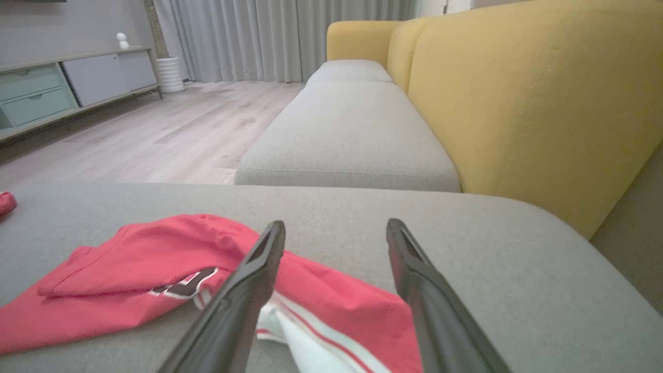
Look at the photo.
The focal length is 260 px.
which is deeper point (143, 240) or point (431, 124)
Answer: Point (431, 124).
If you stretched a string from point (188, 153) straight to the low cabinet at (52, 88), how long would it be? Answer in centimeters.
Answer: 113.6 cm.
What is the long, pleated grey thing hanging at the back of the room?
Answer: A curtain
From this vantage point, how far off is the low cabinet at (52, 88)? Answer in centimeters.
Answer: 159.3 cm.
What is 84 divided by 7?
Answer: 12
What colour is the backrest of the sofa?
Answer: Yellow
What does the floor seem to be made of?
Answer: Wood or wood-look planks
